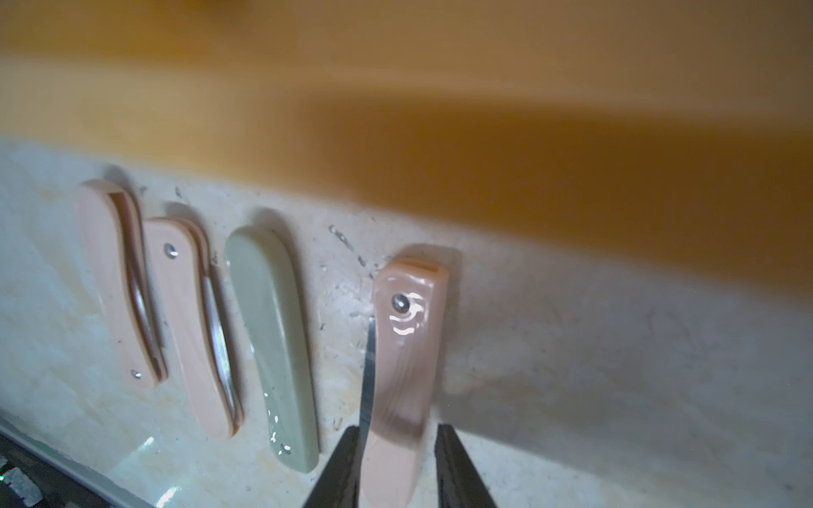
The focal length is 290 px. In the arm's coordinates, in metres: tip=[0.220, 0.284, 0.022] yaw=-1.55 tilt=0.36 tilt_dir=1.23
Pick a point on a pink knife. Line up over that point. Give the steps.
Pink knife: at (404, 361)
Going straight down, the gripper lands at: (402, 426)
Offset right in the image ~ 0.002 m
Offset up in the image ~ 0.027 m
Image right, in the arm's axes = (cos(yaw), sin(yaw)) = (cos(-1.55), sin(-1.55)) = (0.021, -1.000)
Image up, in the arm's axes = (-sin(yaw), cos(yaw)) = (1.000, 0.021)
Move = offset right * image right + offset up * image up = 0.002 * (0.021, -1.000) + 0.027 * (1.000, 0.021) = (0.027, -0.001) m
Goal = tip + move = (0.220, 0.284) + (0.027, -0.001) = (0.247, 0.283) m
Distance to move = sqrt(0.027**2 + (-0.001)**2) = 0.027 m
Lined up to begin with (within 0.02 m)? 0.027 >= 0.02, so no
